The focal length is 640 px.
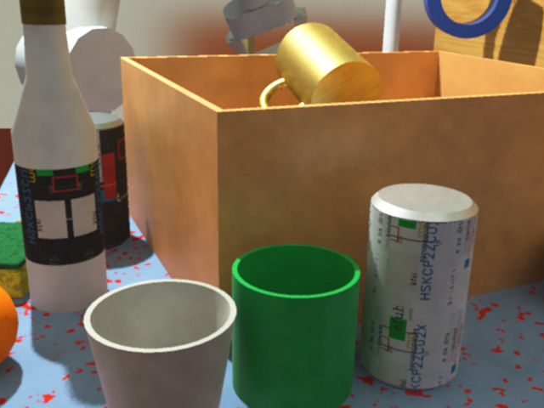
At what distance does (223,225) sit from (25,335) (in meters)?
0.173

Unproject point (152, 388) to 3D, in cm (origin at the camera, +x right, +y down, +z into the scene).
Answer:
(-6.0, 9.2, 32.2)

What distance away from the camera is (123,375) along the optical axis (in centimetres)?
32.1

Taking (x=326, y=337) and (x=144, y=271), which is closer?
(x=326, y=337)

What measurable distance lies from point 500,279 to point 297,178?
22.6 cm

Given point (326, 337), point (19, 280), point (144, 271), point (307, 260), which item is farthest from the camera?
point (144, 271)

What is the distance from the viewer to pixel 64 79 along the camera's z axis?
46.3 centimetres

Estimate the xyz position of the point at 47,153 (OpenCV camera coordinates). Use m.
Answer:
(-0.159, -0.036, 0.460)

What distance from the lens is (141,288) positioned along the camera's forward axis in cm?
38.1

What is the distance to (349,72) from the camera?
1.889 feet

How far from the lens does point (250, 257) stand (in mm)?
415

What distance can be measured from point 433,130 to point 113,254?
319mm

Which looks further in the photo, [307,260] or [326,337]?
[307,260]

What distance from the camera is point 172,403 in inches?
12.94

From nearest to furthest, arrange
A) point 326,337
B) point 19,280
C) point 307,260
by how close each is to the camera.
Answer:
point 326,337
point 307,260
point 19,280

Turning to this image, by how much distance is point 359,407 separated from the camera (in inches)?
15.50

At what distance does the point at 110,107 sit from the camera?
31.76 inches

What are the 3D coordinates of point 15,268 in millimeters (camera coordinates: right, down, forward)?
(-202, 51, 511)

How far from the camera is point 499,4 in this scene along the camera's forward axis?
84.8cm

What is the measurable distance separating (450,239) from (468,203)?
30 mm

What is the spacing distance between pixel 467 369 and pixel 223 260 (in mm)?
182

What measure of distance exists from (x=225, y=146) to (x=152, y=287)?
0.098 meters
